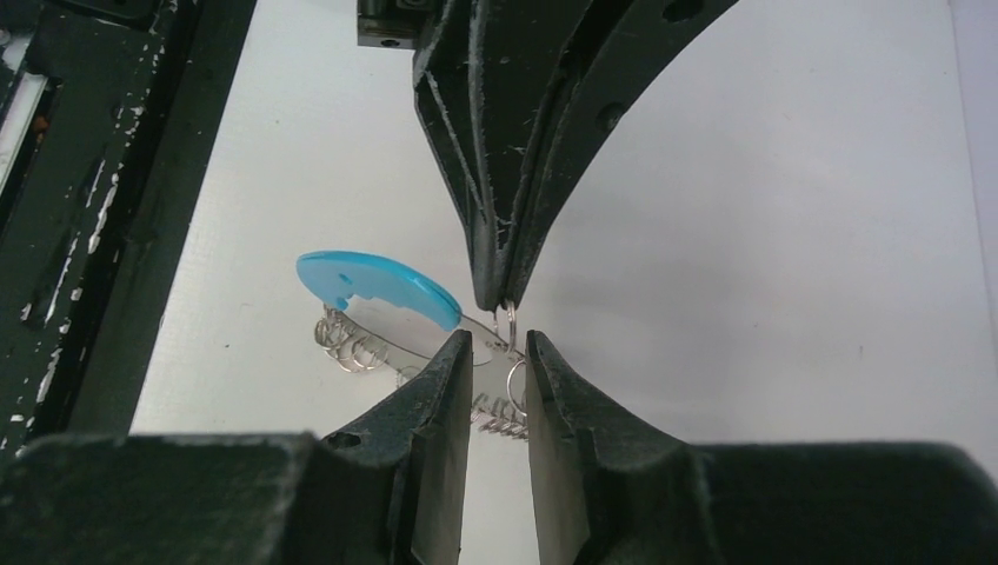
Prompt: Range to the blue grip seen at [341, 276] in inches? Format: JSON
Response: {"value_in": 7.6}

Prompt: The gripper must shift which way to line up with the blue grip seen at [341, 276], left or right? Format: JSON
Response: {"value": "left"}

